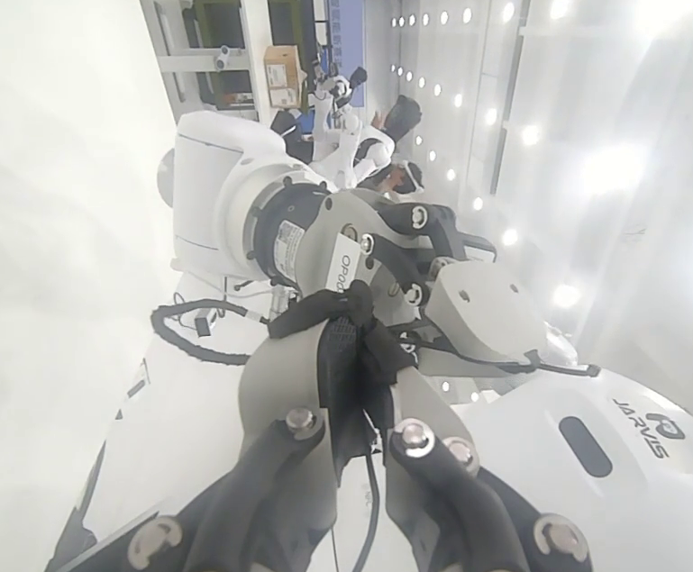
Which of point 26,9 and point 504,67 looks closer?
point 26,9

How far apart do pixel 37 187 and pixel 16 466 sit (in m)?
0.228

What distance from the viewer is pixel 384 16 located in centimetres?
663.8

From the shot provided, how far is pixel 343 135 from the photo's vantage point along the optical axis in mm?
2373

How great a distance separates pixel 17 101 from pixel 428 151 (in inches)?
272.77

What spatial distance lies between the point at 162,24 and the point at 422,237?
291.0 centimetres

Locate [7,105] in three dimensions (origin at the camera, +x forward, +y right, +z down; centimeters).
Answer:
(35.5, -26.7, -13.8)

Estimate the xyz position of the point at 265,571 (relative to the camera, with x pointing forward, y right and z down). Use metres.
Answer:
(0.062, -0.013, 0.048)

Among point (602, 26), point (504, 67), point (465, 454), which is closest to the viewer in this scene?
point (465, 454)

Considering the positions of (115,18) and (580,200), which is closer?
(115,18)

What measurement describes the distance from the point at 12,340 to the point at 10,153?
0.491 feet

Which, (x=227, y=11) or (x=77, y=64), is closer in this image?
(x=77, y=64)

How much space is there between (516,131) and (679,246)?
2.659 metres

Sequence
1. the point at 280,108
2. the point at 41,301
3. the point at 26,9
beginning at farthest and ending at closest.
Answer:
the point at 280,108 > the point at 26,9 > the point at 41,301

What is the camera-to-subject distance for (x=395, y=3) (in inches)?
261.26

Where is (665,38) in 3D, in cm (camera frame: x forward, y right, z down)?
(372.1, 284.8, -215.4)

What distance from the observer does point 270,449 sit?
84 mm

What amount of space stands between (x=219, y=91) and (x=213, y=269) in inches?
113.73

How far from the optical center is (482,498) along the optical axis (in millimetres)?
71

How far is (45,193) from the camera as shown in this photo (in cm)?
38.0

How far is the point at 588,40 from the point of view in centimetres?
446.3

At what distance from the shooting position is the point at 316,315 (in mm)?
124

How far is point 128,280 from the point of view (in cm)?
50.0
